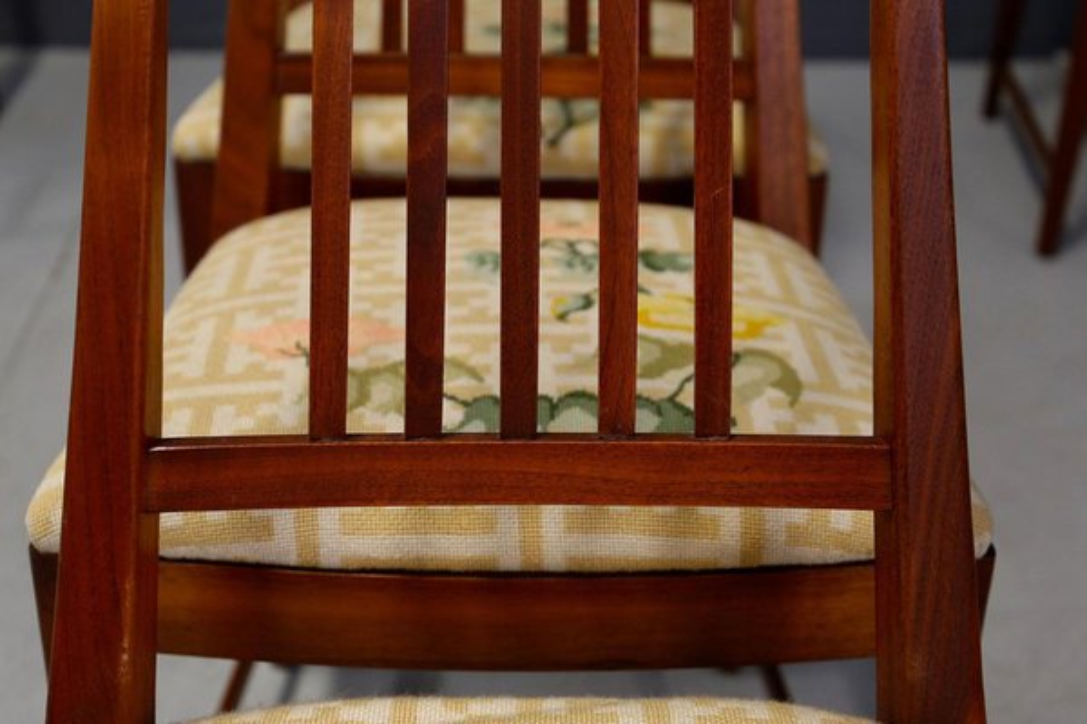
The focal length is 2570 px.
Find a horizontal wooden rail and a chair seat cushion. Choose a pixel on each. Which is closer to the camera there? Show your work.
Horizontal wooden rail: pixel (517, 473), depth ~ 112.5 cm
Chair seat cushion: pixel (269, 395), depth ~ 130.8 cm
Depths: 112.5 < 130.8
Closer: horizontal wooden rail
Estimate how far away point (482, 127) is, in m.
1.786
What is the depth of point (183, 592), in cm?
126.8
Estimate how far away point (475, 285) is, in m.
1.403
